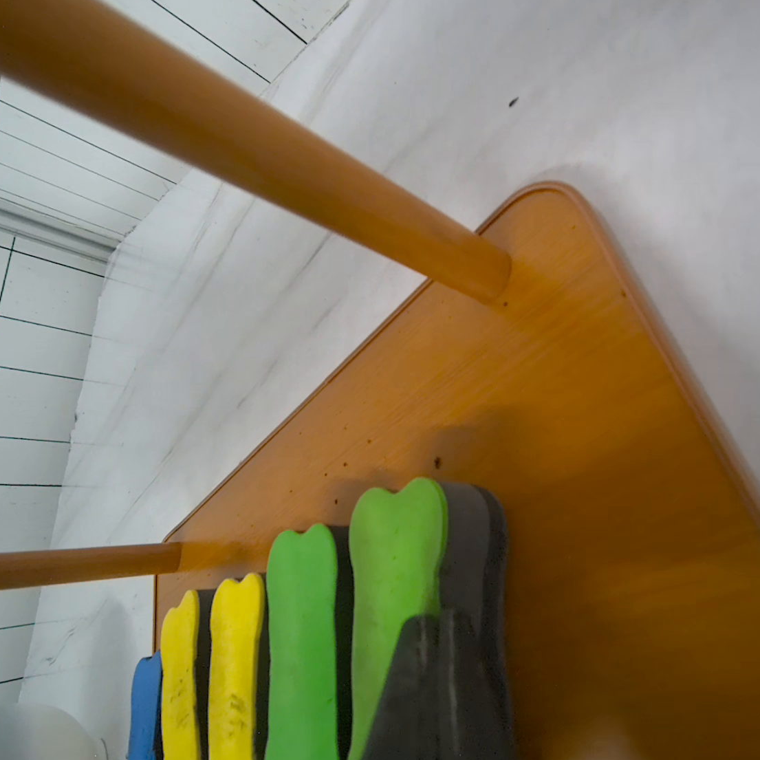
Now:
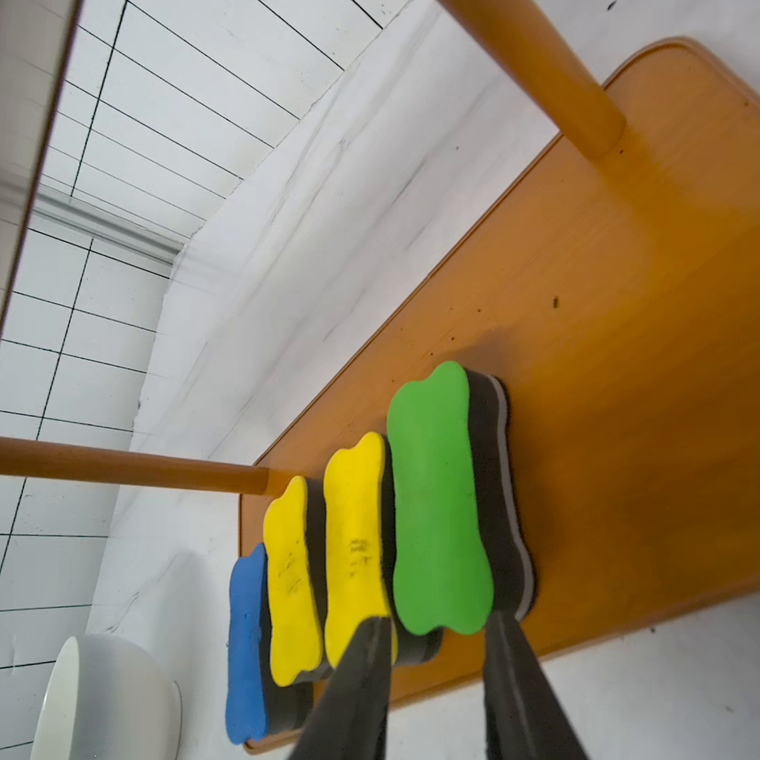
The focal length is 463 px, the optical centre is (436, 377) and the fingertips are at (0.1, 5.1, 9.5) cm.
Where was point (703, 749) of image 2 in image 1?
out of view
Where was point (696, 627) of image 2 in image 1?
out of view
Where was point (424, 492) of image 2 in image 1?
[293, 671]
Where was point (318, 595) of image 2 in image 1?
[202, 742]
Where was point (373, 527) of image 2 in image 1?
[250, 690]
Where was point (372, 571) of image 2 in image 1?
[246, 740]
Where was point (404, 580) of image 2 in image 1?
out of view
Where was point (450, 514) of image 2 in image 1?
[312, 713]
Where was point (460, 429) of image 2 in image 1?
[327, 614]
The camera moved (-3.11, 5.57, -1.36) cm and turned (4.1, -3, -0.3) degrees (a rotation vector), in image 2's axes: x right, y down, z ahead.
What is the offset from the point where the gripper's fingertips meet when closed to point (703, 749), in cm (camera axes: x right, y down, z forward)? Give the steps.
Match in image 1: out of view, so can't triangulate
Estimated depth ≈ 10.0 cm
Right of the camera ≈ 5.8 cm
Down from the camera ≈ 7.5 cm
From the fingertips = (right, down, depth) − fingertips = (5.8, 7.5, 10.0) − (0.1, 5.1, 9.5) = (5.7, 2.4, 0.5) cm
If I closed now, would that point be between the fingertips? no
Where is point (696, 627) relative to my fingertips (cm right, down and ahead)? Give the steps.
Match in image 1: out of view, so can't triangulate
Estimated depth ≈ 10.6 cm
Right of the camera ≈ 6.0 cm
Down from the camera ≈ 5.4 cm
From the fingertips = (right, down, depth) − fingertips = (6.0, 5.4, 10.6) − (0.1, 5.1, 9.5) = (5.9, 0.3, 1.1) cm
If I closed now, would that point be between the fingertips? no
